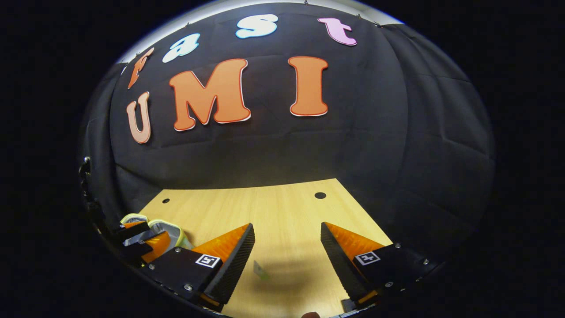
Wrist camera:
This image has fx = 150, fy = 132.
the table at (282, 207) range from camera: 54.4 centimeters.
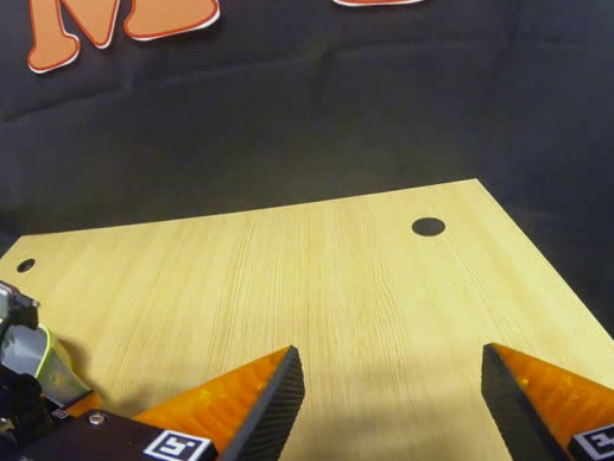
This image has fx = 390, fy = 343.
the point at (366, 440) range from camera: 30.9 centimeters.
